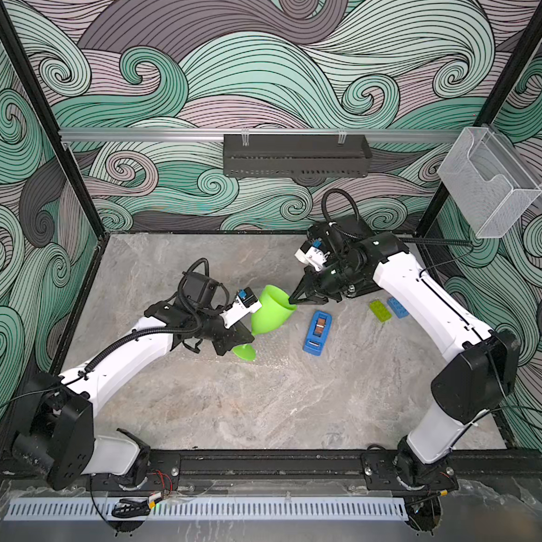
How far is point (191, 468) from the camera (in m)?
0.77
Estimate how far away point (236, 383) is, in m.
0.88
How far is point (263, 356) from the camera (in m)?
0.93
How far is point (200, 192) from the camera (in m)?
1.16
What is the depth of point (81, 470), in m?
0.45
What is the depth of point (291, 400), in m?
0.85
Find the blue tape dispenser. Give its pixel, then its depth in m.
(318, 330), 0.936 m
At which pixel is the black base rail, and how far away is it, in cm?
(151, 466), 75.0 cm
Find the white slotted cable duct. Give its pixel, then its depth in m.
(282, 508), 0.711 m
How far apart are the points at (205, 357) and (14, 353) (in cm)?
46.6
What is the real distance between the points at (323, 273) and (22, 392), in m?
0.80
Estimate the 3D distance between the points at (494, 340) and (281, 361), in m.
0.54
